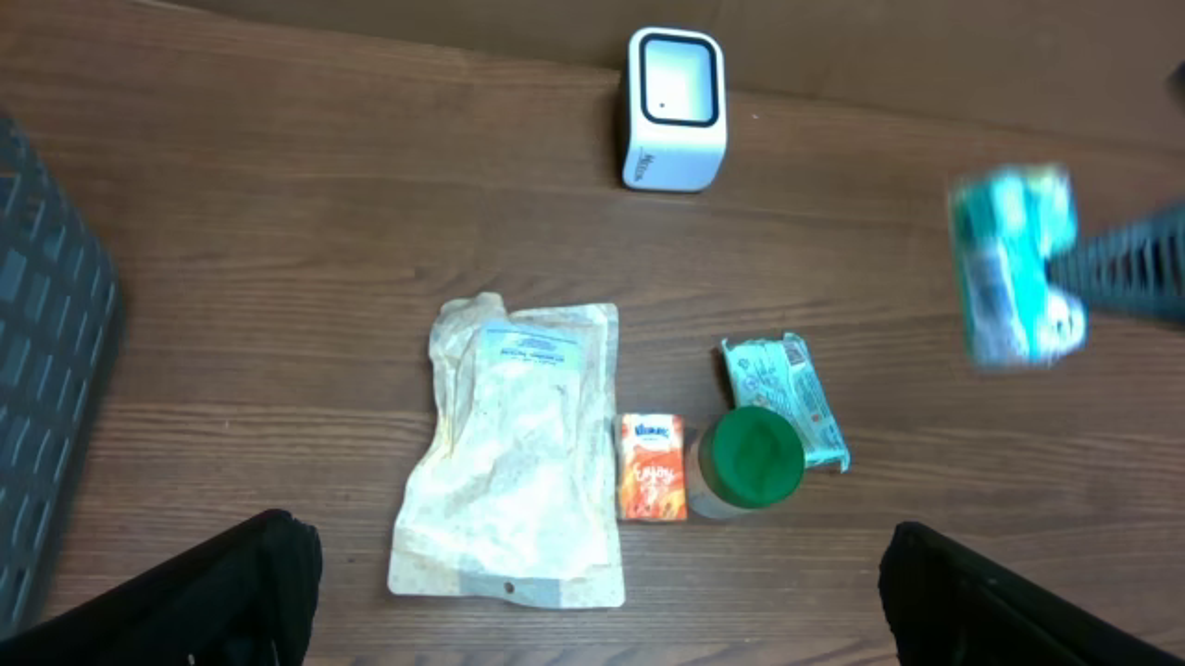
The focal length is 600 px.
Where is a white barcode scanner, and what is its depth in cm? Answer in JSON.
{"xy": [673, 123], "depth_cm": 52.2}
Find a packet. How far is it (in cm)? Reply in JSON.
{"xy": [652, 489], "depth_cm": 43.1}
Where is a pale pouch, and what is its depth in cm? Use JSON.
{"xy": [508, 518], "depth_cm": 40.6}
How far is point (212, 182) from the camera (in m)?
0.49
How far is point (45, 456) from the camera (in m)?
0.33
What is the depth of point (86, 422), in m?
0.39
